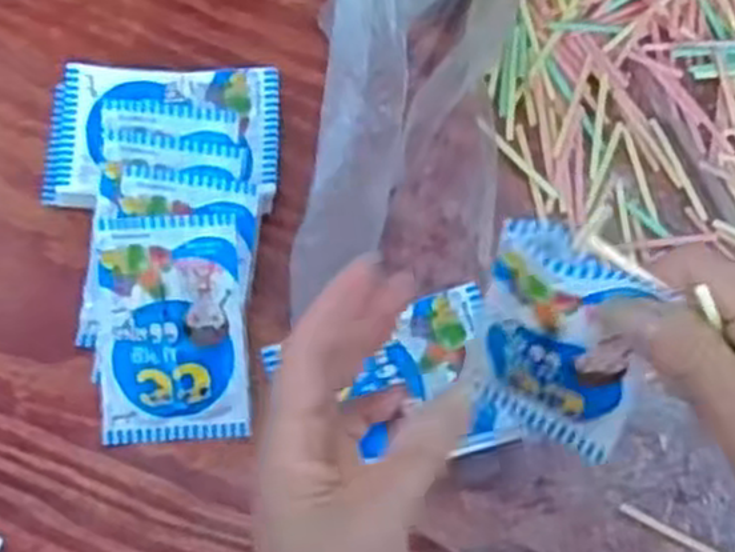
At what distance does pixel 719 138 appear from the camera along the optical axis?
52.9 centimetres

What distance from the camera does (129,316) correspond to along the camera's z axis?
46.5 centimetres

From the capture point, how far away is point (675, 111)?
533 millimetres

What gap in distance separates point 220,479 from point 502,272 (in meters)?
0.186

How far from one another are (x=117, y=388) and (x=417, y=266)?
15.3cm

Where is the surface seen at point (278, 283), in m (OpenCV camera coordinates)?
(-0.044, 0.004, 0.498)

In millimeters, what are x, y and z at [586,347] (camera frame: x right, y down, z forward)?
(77, 25, 347)

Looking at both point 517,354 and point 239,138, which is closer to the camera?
point 517,354

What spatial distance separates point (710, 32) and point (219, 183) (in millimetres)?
288

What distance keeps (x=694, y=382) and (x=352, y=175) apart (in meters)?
0.188

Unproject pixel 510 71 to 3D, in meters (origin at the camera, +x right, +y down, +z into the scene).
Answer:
(0.077, -0.110, 0.533)

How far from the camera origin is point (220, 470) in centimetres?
46.4

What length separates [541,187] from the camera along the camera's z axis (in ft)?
1.687

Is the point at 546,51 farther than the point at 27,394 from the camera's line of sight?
Yes

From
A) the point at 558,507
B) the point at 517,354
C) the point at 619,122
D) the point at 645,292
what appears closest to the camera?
the point at 645,292

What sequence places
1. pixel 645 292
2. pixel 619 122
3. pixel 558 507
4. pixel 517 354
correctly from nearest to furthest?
pixel 645 292, pixel 517 354, pixel 558 507, pixel 619 122

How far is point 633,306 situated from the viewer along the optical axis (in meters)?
0.329

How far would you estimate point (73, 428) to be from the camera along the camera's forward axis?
0.471 m

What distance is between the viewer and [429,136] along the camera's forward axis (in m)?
0.505

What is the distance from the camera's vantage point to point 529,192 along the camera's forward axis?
0.510 metres

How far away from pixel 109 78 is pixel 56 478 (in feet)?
0.652

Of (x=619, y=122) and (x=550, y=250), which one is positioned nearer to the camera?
(x=550, y=250)

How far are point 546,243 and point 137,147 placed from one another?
0.742 feet
